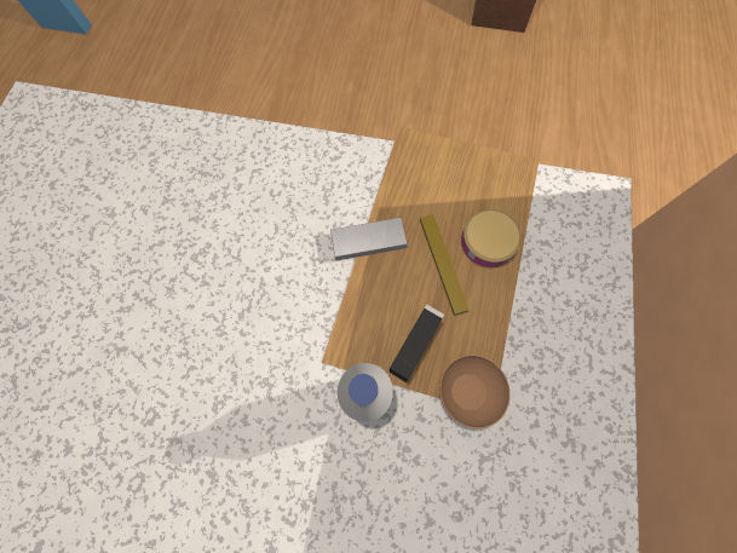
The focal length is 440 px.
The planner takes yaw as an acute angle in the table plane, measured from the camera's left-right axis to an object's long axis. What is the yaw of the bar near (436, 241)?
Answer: about 74 deg
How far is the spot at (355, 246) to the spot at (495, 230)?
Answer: about 21.2 cm
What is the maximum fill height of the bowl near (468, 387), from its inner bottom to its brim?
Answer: about 4.1 cm
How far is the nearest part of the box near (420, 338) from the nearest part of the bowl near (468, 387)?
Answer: about 3.5 cm
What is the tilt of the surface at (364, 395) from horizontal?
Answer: about 1 deg
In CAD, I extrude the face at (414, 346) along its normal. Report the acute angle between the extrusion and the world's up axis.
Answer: about 0 deg
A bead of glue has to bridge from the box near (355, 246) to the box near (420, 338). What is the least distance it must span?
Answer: about 10.3 cm
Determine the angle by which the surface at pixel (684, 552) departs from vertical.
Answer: about 0 deg
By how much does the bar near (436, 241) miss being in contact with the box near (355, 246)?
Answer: about 3.0 cm
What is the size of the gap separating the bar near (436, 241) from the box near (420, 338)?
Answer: about 2.3 cm
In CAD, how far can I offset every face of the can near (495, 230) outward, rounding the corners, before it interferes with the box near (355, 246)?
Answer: about 8.4 cm
